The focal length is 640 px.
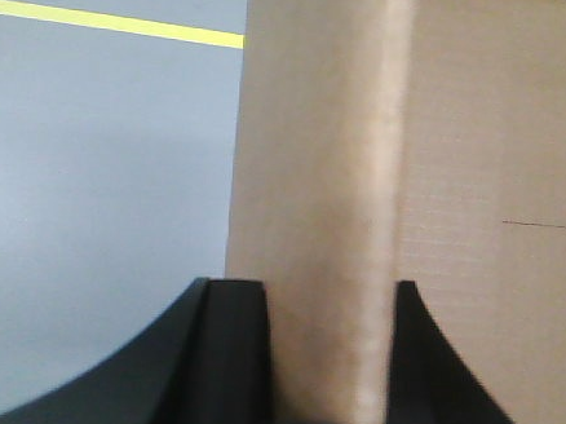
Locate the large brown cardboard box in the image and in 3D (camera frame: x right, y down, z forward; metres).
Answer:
[540, 283], at (0.134, 0.037, 0.335)

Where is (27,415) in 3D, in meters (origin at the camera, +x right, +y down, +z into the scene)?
(-0.027, 0.021, 0.070)

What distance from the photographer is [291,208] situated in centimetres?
10.7

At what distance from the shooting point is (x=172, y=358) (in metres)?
0.09

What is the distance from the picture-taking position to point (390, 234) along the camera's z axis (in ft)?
0.25

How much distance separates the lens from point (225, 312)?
0.10m

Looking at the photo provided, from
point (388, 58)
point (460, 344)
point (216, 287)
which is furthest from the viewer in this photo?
point (460, 344)

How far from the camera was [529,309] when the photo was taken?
0.33m

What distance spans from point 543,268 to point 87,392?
1.001ft

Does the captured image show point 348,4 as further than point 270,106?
No

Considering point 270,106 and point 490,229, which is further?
point 490,229

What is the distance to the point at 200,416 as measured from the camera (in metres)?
0.08

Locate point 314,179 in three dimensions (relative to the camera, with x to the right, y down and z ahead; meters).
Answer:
(0.005, -0.005, 0.094)

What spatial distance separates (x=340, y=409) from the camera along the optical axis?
0.262 feet

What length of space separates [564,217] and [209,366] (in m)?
0.30

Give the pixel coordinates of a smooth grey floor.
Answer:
[48, 179]

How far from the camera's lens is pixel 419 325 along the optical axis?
99 mm

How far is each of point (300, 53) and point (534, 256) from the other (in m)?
0.27
